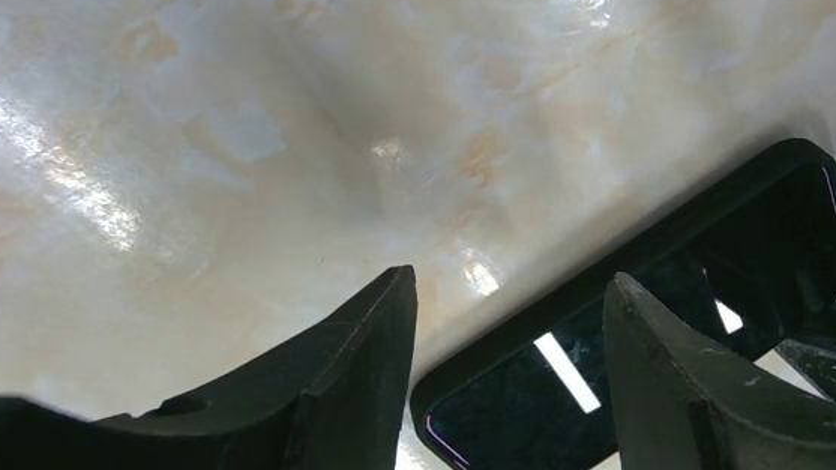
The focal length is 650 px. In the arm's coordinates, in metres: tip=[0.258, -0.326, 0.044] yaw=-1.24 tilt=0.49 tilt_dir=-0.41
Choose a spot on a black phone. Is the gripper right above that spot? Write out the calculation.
Black phone: pixel (743, 259)
Going straight down, the gripper lands at: (465, 224)
Error right in the picture ≈ 0.086 m
Error up in the picture ≈ -0.024 m
Picture right, in the arm's axes = (cos(yaw), sin(yaw)) = (cos(-1.24), sin(-1.24)) = (0.325, -0.946)
Picture up, in the arm's axes = (-sin(yaw), cos(yaw)) = (0.946, 0.325)
Move = error right * picture right + error up * picture up = 0.086 * (0.325, -0.946) + (-0.024) * (0.946, 0.325) = (0.005, -0.089) m
New position = tip + move = (0.258, -0.326) + (0.005, -0.089) = (0.263, -0.415) m
Length of the move = sqrt(0.005^2 + (-0.089)^2) = 0.089 m
Lined up (within 0.02 m)? 0.089 >= 0.02, so no
